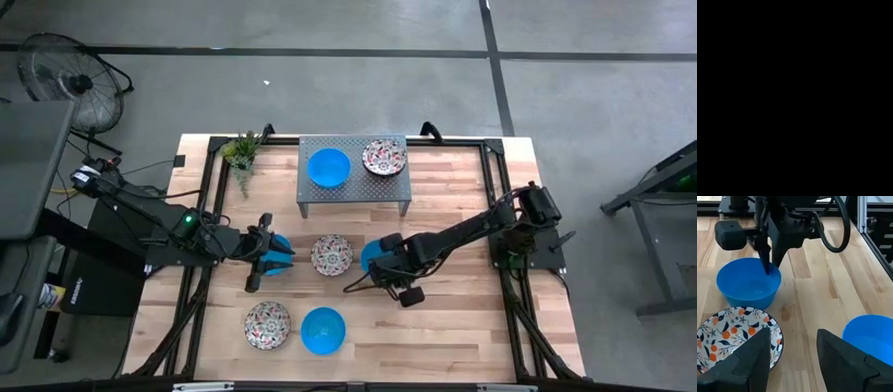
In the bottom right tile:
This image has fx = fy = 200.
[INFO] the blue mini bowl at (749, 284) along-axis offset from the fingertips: 31 cm.
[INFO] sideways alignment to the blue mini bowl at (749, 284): Left by 7 cm.
